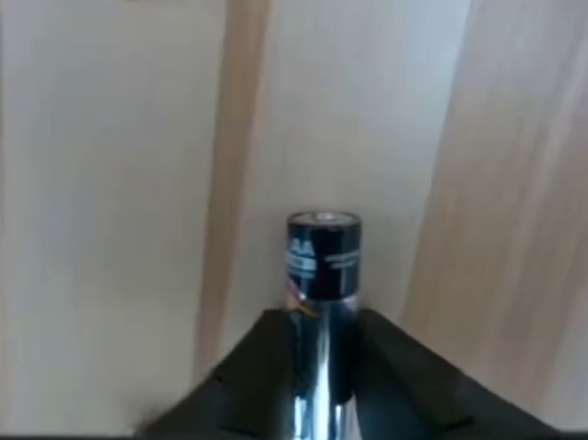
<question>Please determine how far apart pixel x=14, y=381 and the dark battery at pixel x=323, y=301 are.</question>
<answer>roughly 7.2 centimeters</answer>
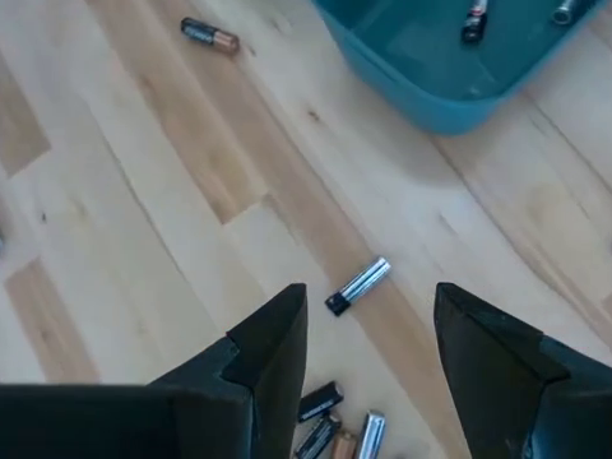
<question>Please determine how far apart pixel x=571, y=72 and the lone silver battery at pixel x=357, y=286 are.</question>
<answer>roughly 20.7 centimeters</answer>
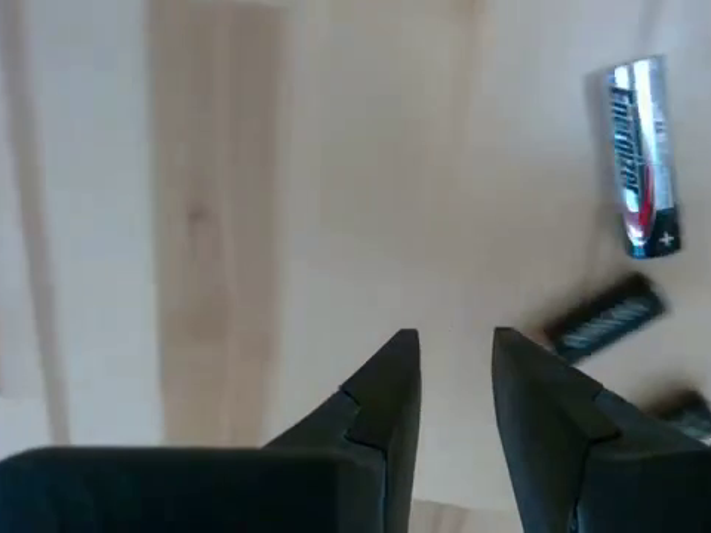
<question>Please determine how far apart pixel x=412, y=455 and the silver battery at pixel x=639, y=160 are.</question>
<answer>roughly 9.5 centimeters</answer>
